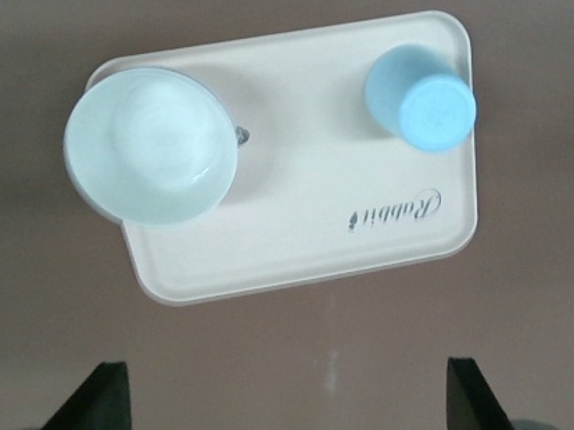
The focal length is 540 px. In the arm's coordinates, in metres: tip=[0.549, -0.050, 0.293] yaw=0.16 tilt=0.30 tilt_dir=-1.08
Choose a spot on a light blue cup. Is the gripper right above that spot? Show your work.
Light blue cup: at (418, 97)
Where the gripper would land: (274, 111)
Offset right in the picture ≈ 0.095 m
Offset up in the picture ≈ 0.030 m
Picture right, in the arm's axes = (cos(yaw), sin(yaw)) = (cos(0.16), sin(0.16)) = (0.987, 0.159)
Picture up, in the arm's axes = (-sin(yaw), cos(yaw)) = (-0.159, 0.987)
Move = offset right * picture right + offset up * picture up = 0.095 * (0.987, 0.159) + 0.030 * (-0.159, 0.987) = (0.089, 0.045) m
Target = tip + move = (0.549, -0.050) + (0.089, 0.045) = (0.638, -0.005) m
Length of the move = sqrt(0.089^2 + 0.045^2) = 0.100 m
Lined up (within 0.02 m)? 0.100 >= 0.02, so no
